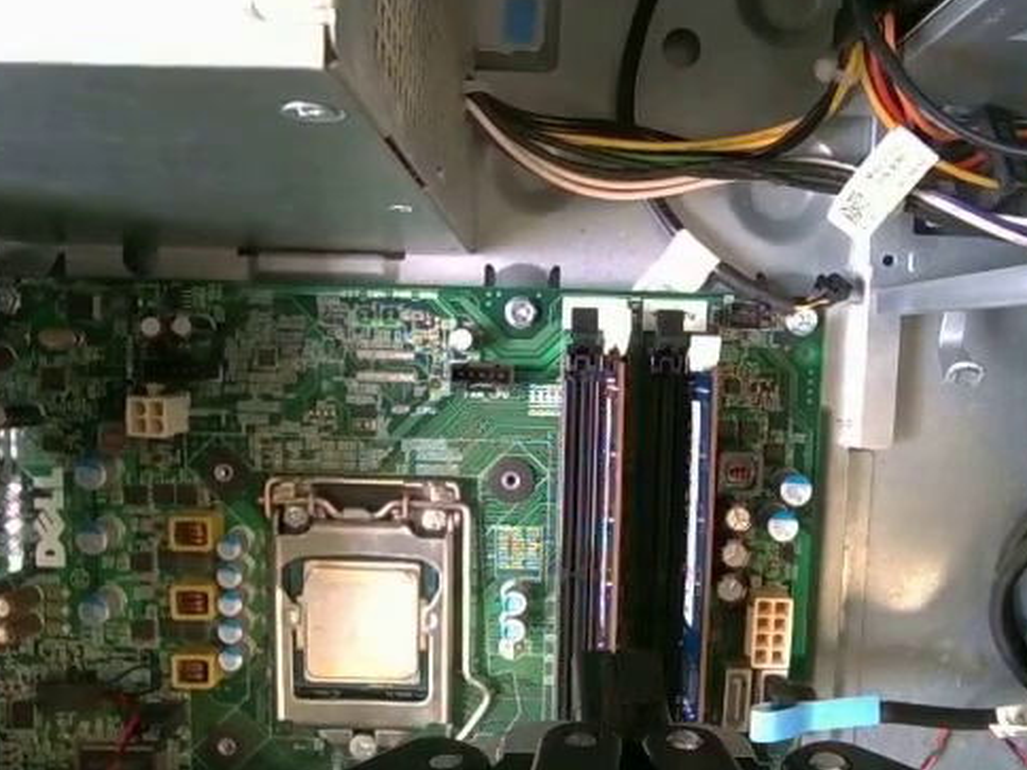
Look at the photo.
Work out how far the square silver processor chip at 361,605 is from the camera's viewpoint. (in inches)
9 in

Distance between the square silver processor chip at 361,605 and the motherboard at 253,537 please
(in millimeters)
34 mm

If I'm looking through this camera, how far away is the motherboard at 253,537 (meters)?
0.22 m

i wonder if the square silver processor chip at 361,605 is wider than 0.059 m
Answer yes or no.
no

